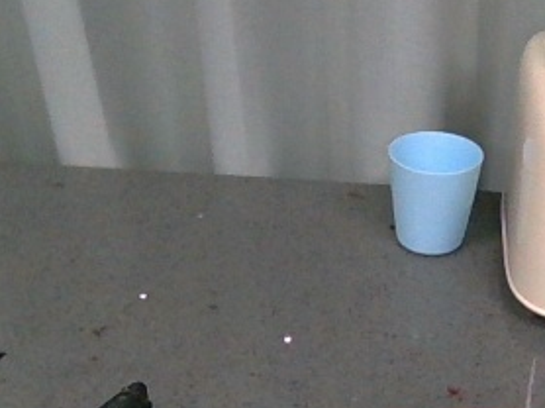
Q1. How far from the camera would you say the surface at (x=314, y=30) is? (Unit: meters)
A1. Approx. 0.718 m.

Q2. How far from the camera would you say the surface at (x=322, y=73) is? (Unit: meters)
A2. Approx. 0.735 m.

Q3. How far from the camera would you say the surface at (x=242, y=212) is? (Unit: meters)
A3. Approx. 0.722 m.

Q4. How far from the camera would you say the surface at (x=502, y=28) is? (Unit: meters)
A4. Approx. 0.672 m.

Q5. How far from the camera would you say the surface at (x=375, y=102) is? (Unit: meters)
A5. Approx. 0.718 m.

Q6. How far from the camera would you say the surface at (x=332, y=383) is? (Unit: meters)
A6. Approx. 0.512 m.

